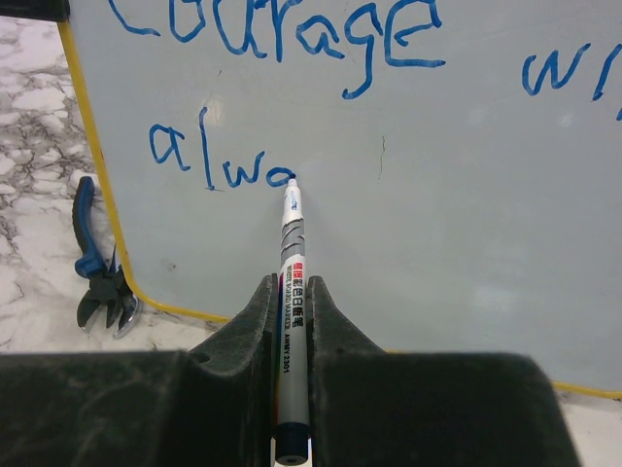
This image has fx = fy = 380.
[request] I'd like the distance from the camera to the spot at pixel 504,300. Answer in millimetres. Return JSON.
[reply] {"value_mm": 216}
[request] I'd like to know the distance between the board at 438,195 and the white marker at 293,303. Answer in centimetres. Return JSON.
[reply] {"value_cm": 10.0}
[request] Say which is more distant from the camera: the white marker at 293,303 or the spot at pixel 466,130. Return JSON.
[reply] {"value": "spot at pixel 466,130"}
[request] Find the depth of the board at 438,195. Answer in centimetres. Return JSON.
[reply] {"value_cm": 18.6}
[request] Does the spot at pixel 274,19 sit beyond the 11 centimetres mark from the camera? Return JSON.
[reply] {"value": true}
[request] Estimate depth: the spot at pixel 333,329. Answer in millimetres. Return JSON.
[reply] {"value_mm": 94}
